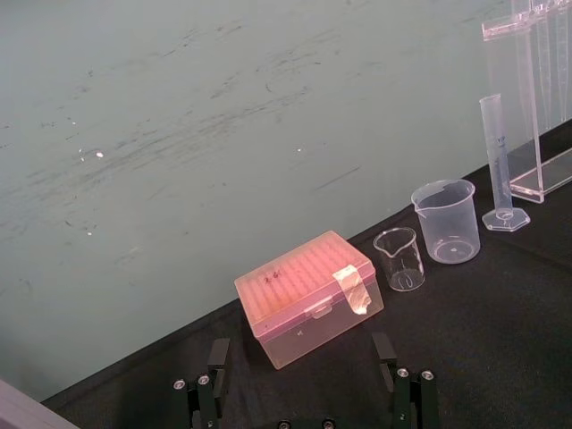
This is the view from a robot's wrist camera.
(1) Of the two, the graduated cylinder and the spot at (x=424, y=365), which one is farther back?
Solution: The graduated cylinder
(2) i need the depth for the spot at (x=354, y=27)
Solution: 0.617 metres
